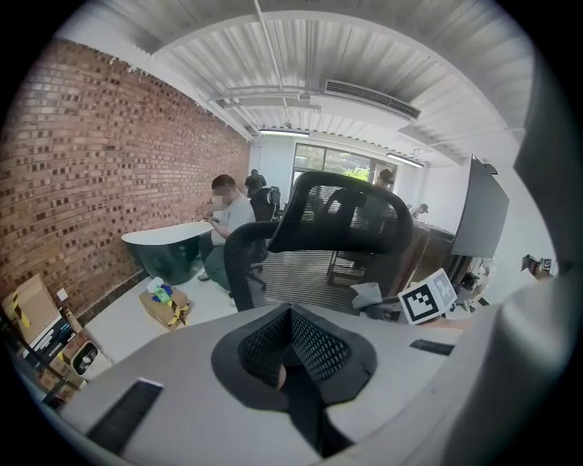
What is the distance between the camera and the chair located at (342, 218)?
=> about 0.27m
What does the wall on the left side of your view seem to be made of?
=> Reddish-brown brick
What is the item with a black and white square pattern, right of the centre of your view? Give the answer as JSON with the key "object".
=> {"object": "a white panel with a black and white fiducial marker on it"}
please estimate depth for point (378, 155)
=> about 3.52m
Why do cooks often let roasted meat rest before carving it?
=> Resting helps the meat hold on to its juices when it is cut.
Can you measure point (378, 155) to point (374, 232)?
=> about 4.73m
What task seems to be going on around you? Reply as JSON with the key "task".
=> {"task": "unclear; the gripper is facing an office chair in a workspace while people are busy in the background"}
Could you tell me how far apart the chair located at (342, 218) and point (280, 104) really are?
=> about 2.80m
